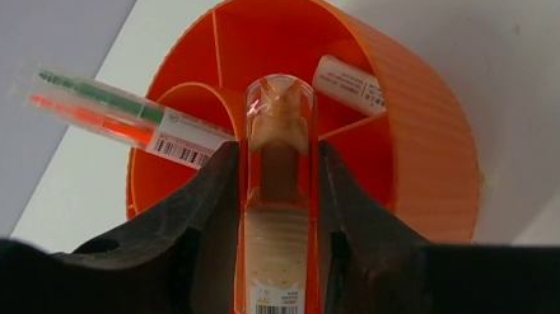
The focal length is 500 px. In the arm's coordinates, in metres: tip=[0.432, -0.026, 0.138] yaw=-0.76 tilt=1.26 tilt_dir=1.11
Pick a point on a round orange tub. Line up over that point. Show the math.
Round orange tub: pixel (410, 154)
Spot straight below the gripper: (279, 157)
Error right in the image ~ 0.025 m
Error up in the image ~ 0.003 m
Image right, in the arm's axes = (cos(yaw), sin(yaw)) = (cos(-0.76), sin(-0.76)) = (0.725, -0.689)
Image up, in the arm's axes = (-sin(yaw), cos(yaw)) = (0.689, 0.725)
Move = error right * image right + error up * image up = 0.025 * (0.725, -0.689) + 0.003 * (0.689, 0.725) = (0.020, -0.015) m
Goal = tip + move = (0.432, -0.026) + (0.020, -0.015) = (0.452, -0.041) m
Length of the move = sqrt(0.020**2 + (-0.015)**2) = 0.025 m
Lined up before moving (within 0.02 m)? 0.025 >= 0.02, so no
